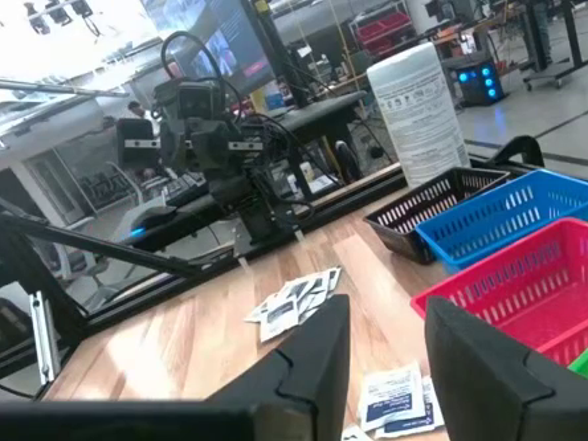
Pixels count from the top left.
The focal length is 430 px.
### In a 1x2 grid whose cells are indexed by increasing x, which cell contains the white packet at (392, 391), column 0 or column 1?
Column 1.

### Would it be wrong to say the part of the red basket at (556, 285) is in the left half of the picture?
Yes.

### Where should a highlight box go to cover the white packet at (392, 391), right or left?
Right.

